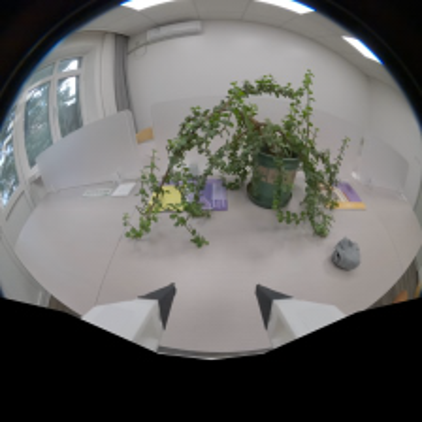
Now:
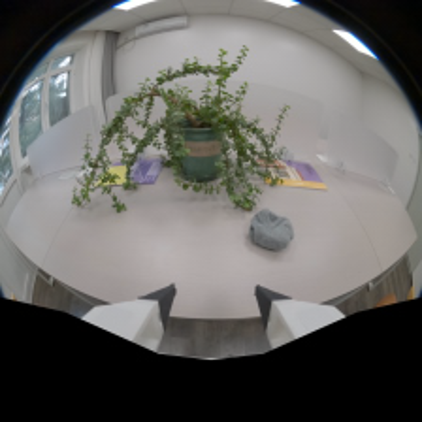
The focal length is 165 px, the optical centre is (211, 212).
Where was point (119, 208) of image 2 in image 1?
[200, 242]
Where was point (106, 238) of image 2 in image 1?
[195, 279]
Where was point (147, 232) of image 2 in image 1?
[246, 269]
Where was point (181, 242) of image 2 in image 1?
[283, 275]
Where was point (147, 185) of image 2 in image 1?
[220, 212]
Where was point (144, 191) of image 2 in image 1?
[218, 218]
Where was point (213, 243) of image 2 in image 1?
[309, 272]
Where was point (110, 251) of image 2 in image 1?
[207, 295]
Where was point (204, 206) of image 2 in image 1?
[288, 235]
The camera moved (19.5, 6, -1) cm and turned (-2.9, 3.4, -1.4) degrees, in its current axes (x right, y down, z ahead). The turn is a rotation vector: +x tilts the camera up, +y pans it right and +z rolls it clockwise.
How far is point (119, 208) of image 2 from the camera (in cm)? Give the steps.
Match in image 1: (200, 242)
Lens distortion: too large to triangulate
Depth by eye ~ 39.5 cm
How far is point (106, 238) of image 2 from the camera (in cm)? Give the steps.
Match in image 1: (195, 279)
Lens distortion: too large to triangulate
Depth by eye ~ 33.3 cm
